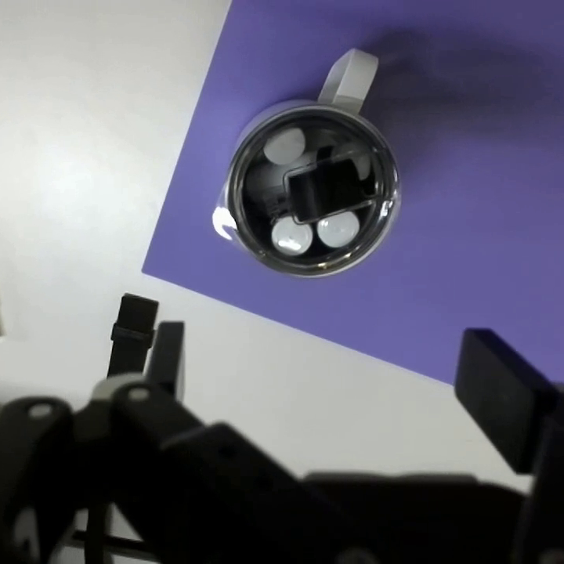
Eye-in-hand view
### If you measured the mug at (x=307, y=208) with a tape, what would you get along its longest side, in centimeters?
It's about 11.5 centimeters long.

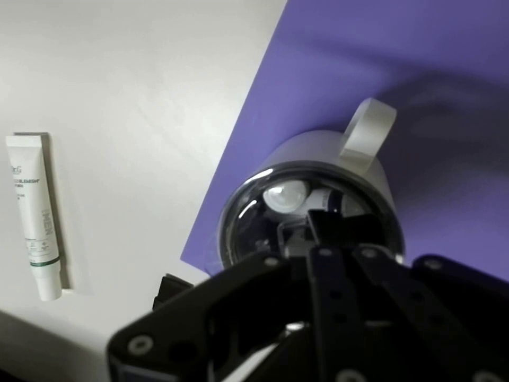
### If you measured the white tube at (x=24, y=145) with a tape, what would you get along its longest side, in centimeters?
It's about 14.3 centimeters long.

